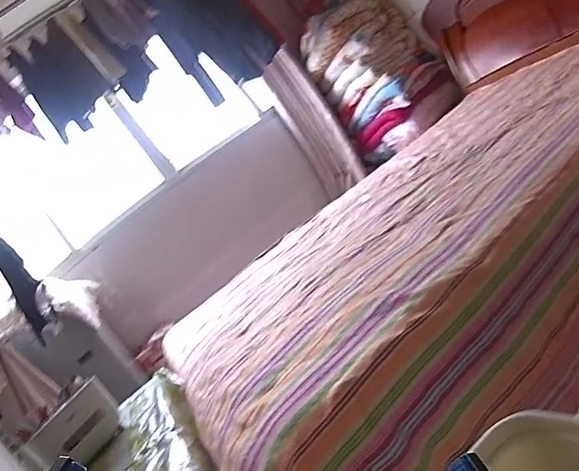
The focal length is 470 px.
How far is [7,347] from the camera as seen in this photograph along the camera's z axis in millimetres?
1722

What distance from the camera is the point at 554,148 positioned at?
0.656 meters

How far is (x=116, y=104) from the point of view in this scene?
2877 millimetres

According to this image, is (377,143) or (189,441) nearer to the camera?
(189,441)

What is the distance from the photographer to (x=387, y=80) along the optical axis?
2.499 meters

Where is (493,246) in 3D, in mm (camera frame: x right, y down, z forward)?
(232, 5, 499)

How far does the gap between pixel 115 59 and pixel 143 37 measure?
187mm

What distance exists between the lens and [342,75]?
9.082 ft

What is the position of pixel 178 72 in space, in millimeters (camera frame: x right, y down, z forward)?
(-735, -1147, 3024)

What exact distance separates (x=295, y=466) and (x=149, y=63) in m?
2.404

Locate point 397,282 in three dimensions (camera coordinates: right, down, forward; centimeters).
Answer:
(13.1, 5.5, 56.1)

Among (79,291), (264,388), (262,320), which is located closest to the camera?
(264,388)

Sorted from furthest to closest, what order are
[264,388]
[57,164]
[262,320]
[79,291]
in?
[57,164], [79,291], [262,320], [264,388]

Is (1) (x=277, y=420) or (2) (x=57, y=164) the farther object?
(2) (x=57, y=164)

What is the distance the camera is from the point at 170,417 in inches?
27.56

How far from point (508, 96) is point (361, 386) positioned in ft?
4.703

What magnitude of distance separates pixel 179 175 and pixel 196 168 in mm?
121

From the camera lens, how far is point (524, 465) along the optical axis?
0.222m

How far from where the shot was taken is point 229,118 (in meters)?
3.155

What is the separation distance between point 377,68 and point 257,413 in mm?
2403

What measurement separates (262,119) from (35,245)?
1.704 metres

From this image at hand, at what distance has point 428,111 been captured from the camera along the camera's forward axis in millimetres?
2505

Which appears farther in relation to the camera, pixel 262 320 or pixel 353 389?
pixel 262 320
